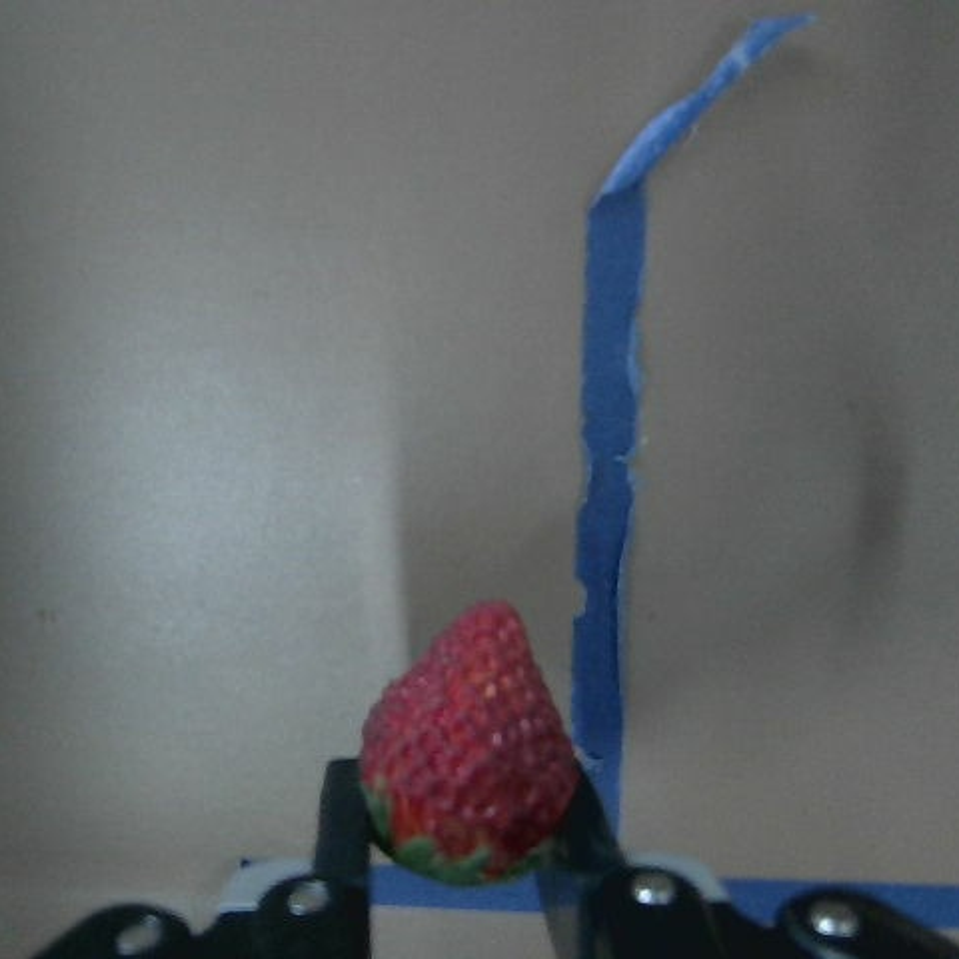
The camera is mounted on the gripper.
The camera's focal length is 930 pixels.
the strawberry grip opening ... 30 mm.
